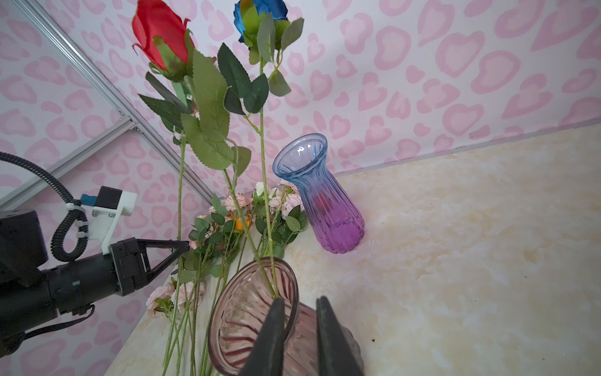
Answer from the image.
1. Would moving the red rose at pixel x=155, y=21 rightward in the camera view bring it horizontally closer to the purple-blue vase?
Yes.
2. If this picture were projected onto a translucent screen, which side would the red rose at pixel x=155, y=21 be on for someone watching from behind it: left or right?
Right.
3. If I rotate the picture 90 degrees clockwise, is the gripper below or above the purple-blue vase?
Above.
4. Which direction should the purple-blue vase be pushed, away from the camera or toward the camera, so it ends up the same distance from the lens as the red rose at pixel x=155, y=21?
Toward the camera.
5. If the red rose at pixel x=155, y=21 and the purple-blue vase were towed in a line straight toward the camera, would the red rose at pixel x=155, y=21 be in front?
Yes.
